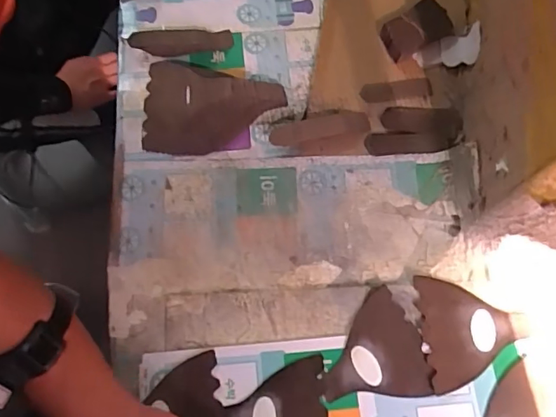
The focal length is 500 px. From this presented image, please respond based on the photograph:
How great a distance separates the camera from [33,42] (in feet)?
3.10

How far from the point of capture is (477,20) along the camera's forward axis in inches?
30.18

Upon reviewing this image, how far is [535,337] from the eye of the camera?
616 millimetres

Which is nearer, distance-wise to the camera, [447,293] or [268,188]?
[447,293]

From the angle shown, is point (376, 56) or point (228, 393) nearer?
point (228, 393)

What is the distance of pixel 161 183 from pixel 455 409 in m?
0.48

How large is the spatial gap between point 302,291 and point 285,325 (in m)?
0.05

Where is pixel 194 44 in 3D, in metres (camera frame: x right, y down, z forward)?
(-0.128, -0.252, 0.772)

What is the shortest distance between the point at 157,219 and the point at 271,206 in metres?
0.16

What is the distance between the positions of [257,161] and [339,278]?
203 mm

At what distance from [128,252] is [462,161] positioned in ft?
1.54

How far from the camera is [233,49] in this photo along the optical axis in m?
0.79

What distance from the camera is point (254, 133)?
28.90 inches

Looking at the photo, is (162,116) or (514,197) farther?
(162,116)

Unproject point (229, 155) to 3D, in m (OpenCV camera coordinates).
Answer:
(-0.071, -0.077, 0.727)

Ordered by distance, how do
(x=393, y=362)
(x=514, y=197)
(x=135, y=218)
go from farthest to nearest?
(x=135, y=218), (x=393, y=362), (x=514, y=197)

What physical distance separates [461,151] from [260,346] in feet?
1.25

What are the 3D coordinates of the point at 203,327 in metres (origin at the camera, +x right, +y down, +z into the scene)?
(-0.096, 0.152, 0.640)

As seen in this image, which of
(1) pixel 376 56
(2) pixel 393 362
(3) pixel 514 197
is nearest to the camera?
(3) pixel 514 197

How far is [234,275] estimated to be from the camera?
672mm

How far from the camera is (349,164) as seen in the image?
71.8cm

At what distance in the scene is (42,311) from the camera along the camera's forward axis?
42.3 cm

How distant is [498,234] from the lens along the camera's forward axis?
0.62 metres
